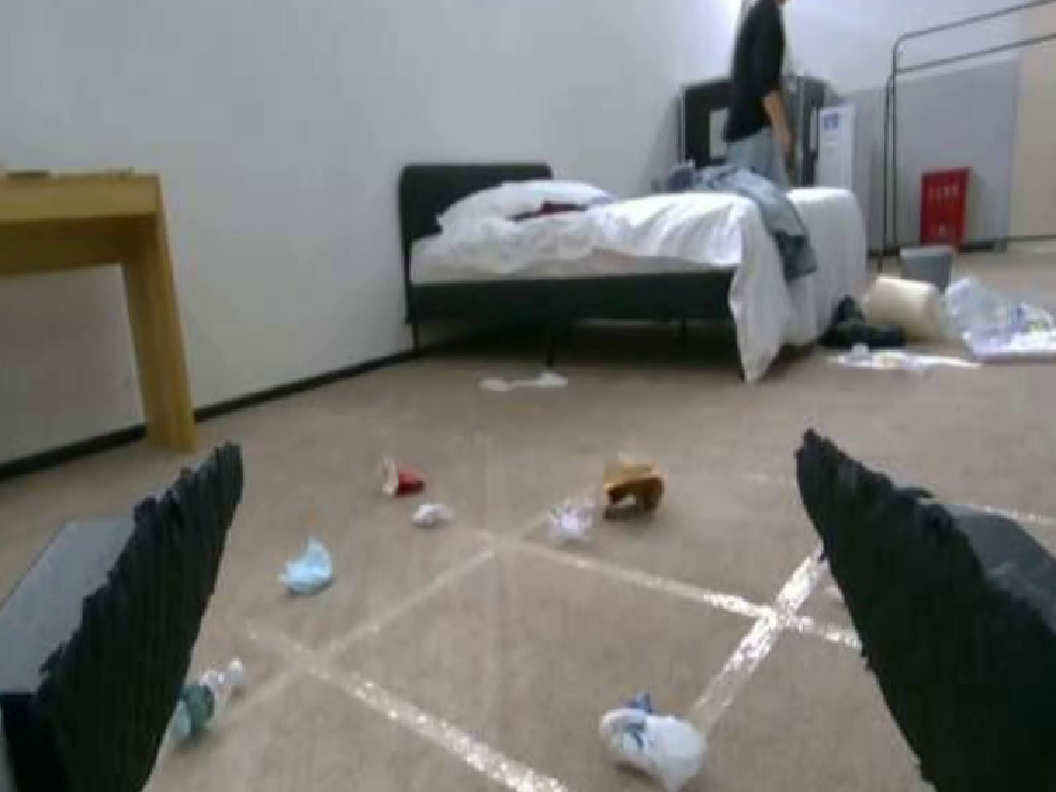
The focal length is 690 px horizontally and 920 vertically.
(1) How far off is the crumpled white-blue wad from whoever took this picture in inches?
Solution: 33.9 inches
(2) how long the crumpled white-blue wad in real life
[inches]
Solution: 5.2 inches
